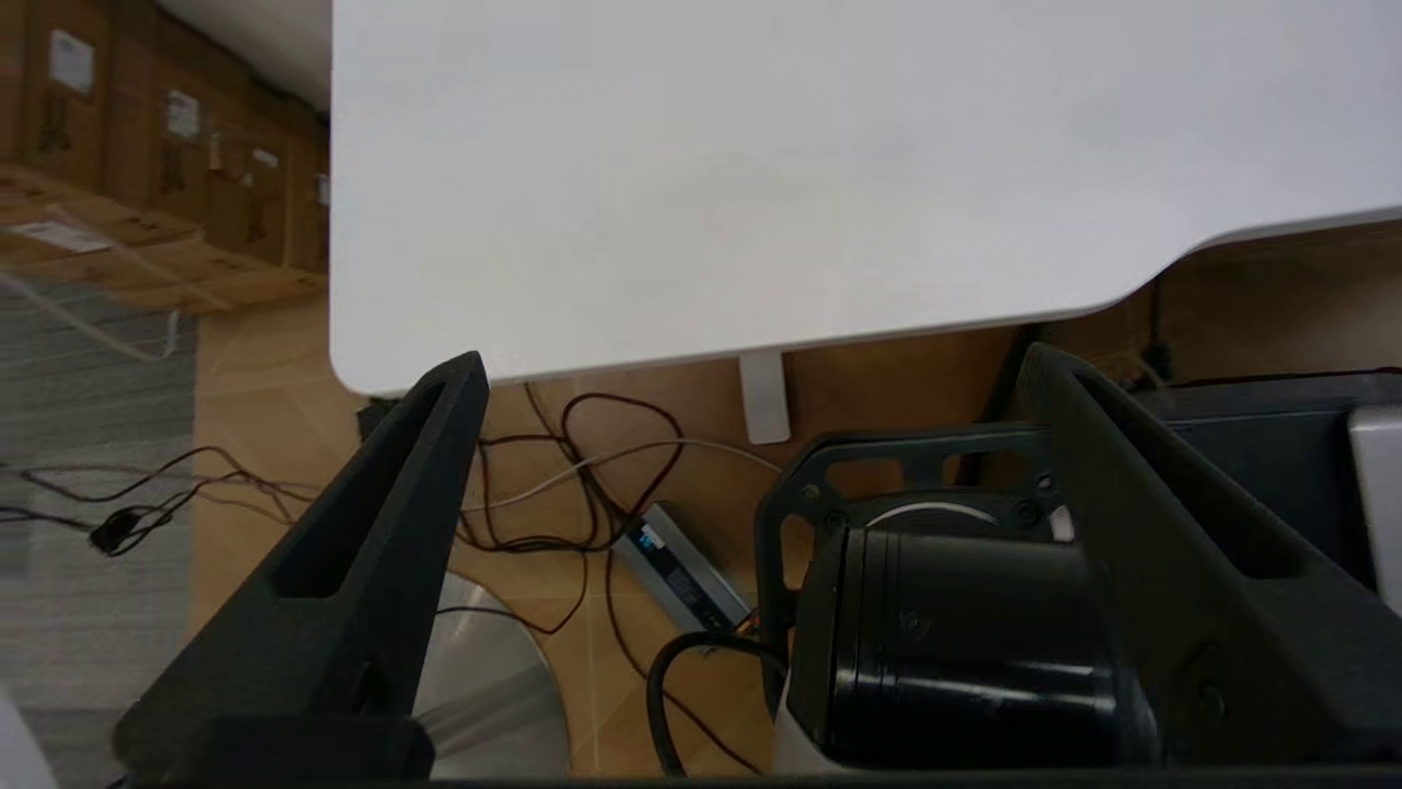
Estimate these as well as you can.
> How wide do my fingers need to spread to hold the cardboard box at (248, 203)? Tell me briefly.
Around 4.2 inches across.
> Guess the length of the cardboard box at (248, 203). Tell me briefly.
around 11.1 inches
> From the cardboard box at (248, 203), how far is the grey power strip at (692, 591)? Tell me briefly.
Just about 37.0 inches.
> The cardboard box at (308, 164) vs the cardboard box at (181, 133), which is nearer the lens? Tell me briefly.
Going with the cardboard box at (181, 133).
